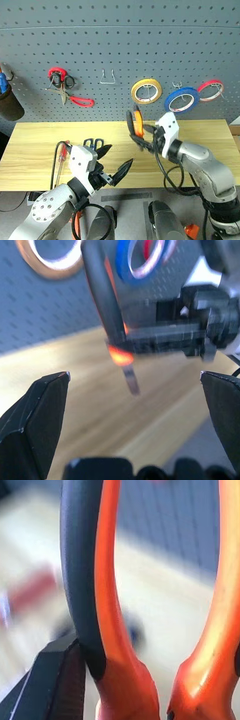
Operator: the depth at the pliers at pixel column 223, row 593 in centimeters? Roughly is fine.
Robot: 8 cm.
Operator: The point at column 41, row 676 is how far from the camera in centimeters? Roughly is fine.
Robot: 8 cm.
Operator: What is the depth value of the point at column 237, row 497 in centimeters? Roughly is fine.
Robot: 8 cm.
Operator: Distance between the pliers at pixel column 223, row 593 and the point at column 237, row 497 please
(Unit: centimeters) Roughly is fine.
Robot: 2 cm.
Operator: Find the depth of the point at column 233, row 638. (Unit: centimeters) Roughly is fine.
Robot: 8 cm.
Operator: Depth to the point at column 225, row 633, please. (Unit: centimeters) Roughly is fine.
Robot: 8 cm.
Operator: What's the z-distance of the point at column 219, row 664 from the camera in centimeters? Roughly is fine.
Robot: 8 cm.
